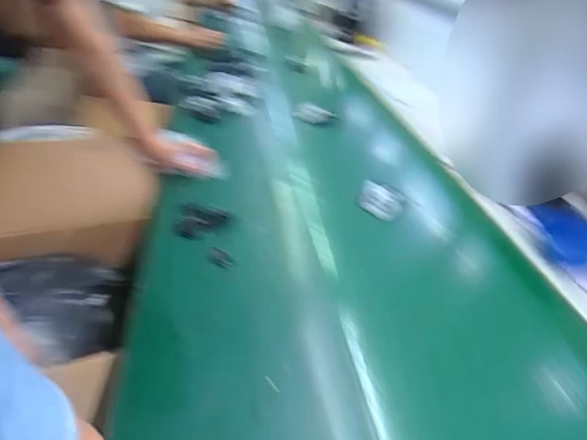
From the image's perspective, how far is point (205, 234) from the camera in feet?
2.454

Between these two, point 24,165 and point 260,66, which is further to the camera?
point 260,66

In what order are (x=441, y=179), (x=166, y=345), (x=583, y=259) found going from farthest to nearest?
1. (x=441, y=179)
2. (x=583, y=259)
3. (x=166, y=345)

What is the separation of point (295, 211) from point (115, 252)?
485 millimetres

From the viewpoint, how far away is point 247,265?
708 mm

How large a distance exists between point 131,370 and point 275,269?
0.887ft

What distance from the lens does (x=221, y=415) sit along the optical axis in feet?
1.697

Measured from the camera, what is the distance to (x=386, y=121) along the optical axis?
6.256 feet

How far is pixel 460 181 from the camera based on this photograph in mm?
973

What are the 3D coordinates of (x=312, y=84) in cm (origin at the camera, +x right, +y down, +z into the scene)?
(7.9, -56.5, 173.3)

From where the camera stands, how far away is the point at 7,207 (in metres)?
0.841

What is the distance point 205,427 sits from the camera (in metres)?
0.508

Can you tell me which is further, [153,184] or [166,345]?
[153,184]

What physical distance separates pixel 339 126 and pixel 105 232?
2.250 ft

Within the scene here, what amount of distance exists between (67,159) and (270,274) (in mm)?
516

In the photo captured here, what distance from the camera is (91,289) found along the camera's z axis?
88.2cm

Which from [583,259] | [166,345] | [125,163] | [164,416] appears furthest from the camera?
[125,163]

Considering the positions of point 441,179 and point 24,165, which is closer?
point 24,165

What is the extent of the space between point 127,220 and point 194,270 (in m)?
0.332

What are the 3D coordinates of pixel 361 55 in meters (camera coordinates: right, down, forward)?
(0.325, -0.795, 2.007)

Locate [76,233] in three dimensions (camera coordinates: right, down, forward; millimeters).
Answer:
(-468, 29, 907)

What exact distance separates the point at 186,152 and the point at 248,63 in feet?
2.711

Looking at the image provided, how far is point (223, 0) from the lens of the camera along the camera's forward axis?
2213 mm
